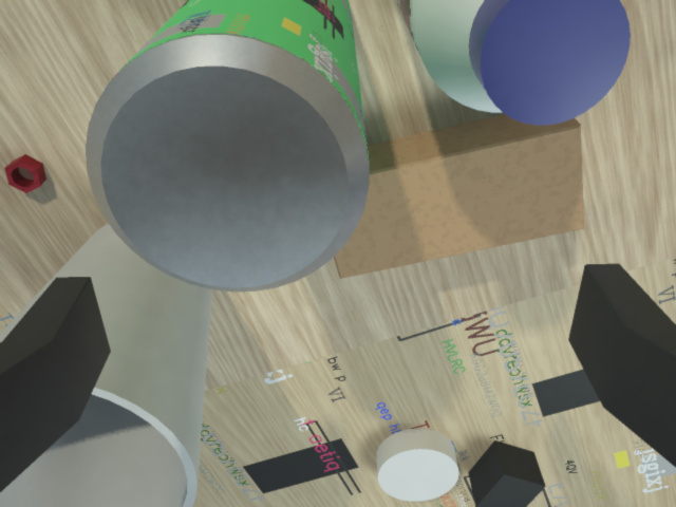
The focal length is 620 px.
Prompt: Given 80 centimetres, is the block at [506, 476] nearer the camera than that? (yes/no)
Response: Yes.

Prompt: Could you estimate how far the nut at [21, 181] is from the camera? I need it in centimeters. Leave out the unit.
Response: 25.7

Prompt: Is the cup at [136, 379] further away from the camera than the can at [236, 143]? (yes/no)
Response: Yes.

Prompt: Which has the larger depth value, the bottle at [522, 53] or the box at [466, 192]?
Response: box

